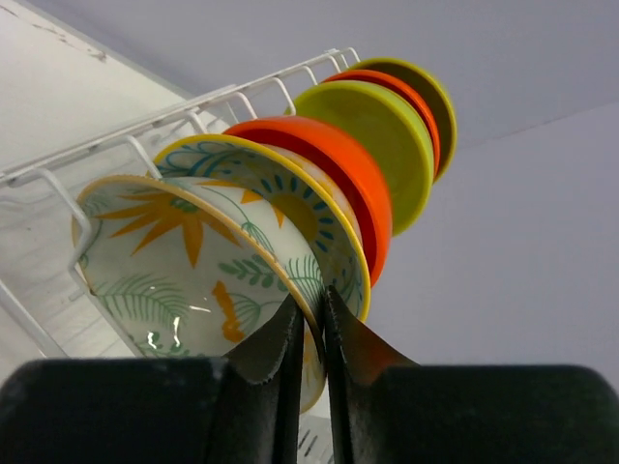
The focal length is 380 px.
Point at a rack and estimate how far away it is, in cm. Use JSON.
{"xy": [44, 290], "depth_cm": 35.0}
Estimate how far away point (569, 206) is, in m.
0.527
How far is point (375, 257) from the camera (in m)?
0.182
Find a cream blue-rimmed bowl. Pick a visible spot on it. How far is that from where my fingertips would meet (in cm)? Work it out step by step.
Where the fingertips would meet: pixel (313, 283), depth ≈ 14.9 cm
Cream blue-rimmed bowl: pixel (230, 159), depth ≈ 16.8 cm
Forward = object depth − fingertip depth = 16.8 − 14.9 = 1.9 cm
Right of the fingertips ≈ -3.7 cm
Down from the fingertips ≈ -5.2 cm
Distance = √(forward² + right² + down²) = √(1.9² + (-3.7)² + (-5.2)²) = 6.7 cm
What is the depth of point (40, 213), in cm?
35.7
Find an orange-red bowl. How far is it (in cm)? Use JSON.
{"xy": [383, 79], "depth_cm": 25.0}
